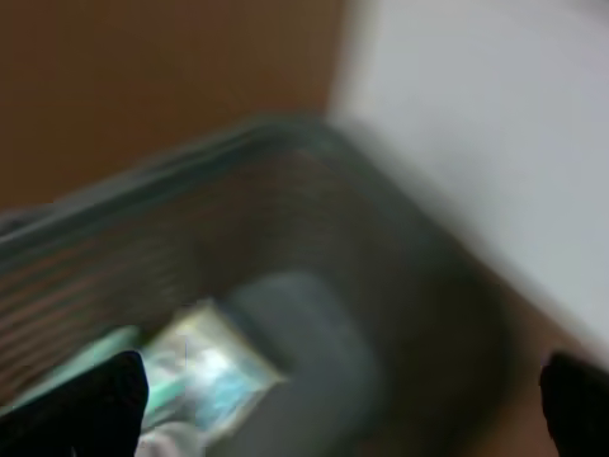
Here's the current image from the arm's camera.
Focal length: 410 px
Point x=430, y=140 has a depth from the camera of 0.621 metres.
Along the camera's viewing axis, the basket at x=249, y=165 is 0.386 metres out.
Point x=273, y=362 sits 0.504 metres from the camera.
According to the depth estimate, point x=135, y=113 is 0.463 metres from the camera.
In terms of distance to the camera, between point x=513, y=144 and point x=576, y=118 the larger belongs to point x=513, y=144.
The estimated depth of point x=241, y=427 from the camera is 0.464 metres.
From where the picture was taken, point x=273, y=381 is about 0.492 metres away.
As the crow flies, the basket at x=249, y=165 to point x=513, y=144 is 0.351 metres.
